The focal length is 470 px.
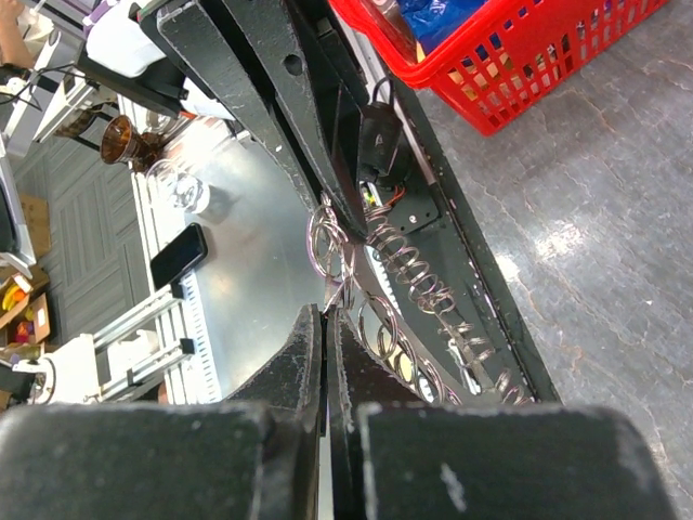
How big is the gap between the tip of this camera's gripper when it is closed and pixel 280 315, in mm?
607

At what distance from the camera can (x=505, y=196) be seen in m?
0.599

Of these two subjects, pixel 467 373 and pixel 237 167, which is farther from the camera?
pixel 237 167

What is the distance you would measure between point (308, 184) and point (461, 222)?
462 mm

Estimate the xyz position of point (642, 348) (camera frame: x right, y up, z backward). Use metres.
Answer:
(0.311, -0.093, -0.497)

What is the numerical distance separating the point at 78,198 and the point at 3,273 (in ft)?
2.218

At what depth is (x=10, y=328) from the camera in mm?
2555

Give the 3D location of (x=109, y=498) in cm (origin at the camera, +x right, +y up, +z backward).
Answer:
(-1.5, -1.6, -3.0)

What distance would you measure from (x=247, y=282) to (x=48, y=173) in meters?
2.750

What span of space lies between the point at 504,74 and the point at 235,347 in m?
0.568

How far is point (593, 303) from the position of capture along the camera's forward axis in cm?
52.7

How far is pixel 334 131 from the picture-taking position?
0.222 metres

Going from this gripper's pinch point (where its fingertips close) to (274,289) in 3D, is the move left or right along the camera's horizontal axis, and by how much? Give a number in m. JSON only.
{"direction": "left", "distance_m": 0.111}

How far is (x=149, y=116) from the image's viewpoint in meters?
0.971

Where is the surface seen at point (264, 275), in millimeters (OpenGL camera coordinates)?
(-137, -26, -776)

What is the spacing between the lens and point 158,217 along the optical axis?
0.946 m

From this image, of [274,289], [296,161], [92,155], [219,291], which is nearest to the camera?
[296,161]

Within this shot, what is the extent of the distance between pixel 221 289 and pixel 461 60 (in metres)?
0.562

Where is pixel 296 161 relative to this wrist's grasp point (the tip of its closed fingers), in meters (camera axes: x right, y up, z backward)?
(-0.016, 0.062, -0.060)

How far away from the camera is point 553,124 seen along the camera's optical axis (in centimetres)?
58.4

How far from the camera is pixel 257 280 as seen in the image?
781mm

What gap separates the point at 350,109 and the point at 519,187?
0.409 m

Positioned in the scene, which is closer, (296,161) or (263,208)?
(296,161)

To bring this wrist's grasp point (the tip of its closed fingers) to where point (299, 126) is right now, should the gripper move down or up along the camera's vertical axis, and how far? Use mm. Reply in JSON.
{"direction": "up", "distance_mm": 76}

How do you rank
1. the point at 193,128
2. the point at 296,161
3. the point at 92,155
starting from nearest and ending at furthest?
the point at 296,161 → the point at 193,128 → the point at 92,155

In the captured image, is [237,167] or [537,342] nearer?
[537,342]

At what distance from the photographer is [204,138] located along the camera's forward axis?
91.6 cm
